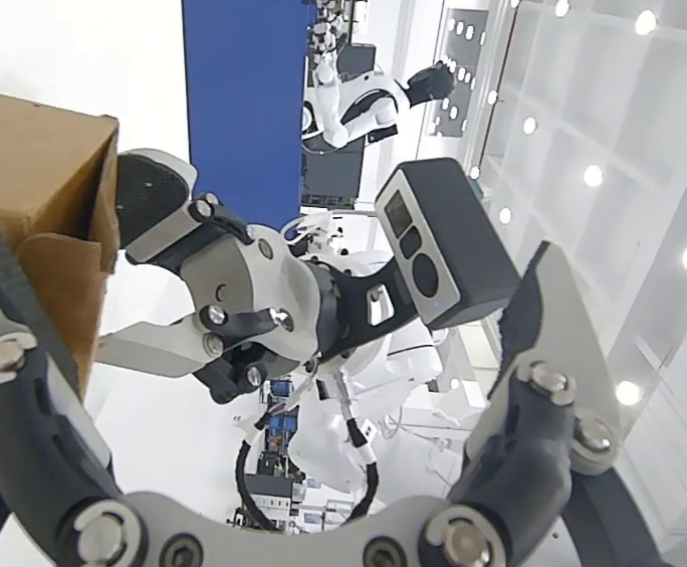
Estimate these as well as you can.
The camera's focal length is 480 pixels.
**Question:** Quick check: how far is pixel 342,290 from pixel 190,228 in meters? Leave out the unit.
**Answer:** 0.10

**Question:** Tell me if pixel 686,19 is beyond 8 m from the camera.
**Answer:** No.

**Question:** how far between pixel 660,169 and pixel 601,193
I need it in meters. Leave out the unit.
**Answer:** 0.82

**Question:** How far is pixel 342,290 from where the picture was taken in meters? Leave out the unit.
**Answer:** 0.28

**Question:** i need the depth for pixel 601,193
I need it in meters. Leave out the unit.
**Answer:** 5.79

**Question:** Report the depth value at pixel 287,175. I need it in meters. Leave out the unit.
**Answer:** 1.15

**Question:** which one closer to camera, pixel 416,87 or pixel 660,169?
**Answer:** pixel 416,87

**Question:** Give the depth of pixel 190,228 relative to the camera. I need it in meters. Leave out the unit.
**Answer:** 0.22

